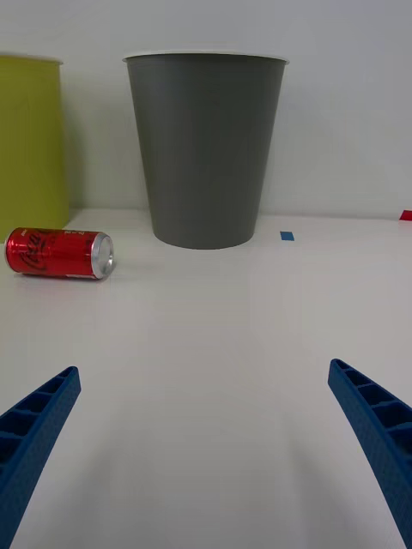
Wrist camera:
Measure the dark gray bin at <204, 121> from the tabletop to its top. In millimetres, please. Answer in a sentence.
As it sits, the dark gray bin at <204, 121> is 224 millimetres tall.
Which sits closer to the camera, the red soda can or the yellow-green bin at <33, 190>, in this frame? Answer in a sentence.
In this photo, of the red soda can and the yellow-green bin at <33, 190>, the one closer to the camera is the red soda can.
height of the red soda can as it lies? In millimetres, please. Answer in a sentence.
In this pose, the height of the red soda can is 52 millimetres.
